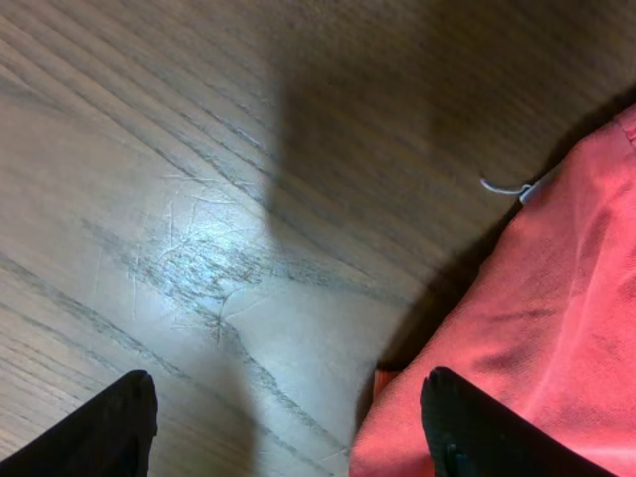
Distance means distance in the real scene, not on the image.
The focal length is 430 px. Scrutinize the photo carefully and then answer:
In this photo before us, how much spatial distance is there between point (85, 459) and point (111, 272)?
11.3 centimetres

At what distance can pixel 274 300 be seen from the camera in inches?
6.58

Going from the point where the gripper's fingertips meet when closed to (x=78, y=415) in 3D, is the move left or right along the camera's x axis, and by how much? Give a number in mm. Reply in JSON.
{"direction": "left", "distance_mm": 32}

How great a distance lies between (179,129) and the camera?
0.486 feet

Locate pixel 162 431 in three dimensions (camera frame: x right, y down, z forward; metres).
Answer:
(-0.069, 0.085, 0.185)

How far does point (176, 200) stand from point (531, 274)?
13.3 cm

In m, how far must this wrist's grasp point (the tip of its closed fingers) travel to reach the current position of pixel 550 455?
0.052

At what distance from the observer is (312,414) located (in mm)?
182

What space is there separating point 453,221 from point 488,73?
1.99 inches

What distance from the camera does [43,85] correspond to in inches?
5.64

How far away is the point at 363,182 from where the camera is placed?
0.154m

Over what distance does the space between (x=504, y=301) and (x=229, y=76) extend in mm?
129

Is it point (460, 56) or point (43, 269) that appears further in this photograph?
point (43, 269)

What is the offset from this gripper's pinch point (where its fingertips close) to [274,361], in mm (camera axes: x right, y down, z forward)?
(-10, 16, 80)

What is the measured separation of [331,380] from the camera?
178 mm

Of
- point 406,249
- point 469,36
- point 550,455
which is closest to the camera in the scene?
point 550,455

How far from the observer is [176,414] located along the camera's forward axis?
182 millimetres

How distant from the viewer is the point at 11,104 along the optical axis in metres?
0.145

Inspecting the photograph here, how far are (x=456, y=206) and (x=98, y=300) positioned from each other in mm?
142

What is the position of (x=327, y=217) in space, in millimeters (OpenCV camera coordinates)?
(3, -7, 158)

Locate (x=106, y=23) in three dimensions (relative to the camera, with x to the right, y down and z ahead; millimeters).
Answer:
(-70, -72, 138)

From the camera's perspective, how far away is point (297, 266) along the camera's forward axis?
0.536ft

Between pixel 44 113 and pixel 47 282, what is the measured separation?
0.066 meters

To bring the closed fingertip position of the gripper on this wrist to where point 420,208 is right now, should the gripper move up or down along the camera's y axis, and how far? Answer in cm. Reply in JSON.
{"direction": "up", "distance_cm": 4.5}

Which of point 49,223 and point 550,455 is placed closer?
point 550,455

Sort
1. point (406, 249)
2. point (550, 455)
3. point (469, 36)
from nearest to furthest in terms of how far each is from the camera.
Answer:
point (550, 455) → point (469, 36) → point (406, 249)
